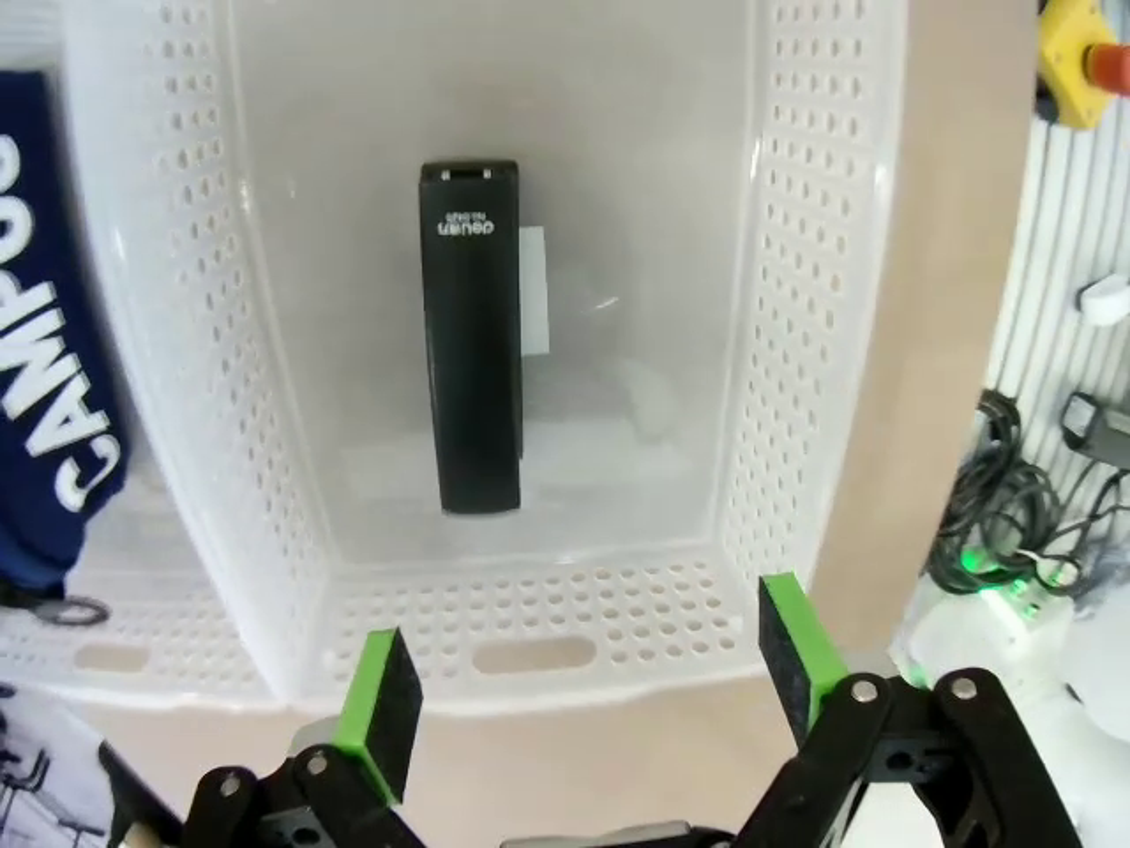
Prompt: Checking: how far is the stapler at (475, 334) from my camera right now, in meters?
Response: It's about 0.194 m away.

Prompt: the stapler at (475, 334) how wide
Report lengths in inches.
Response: Close to 1.1 in.

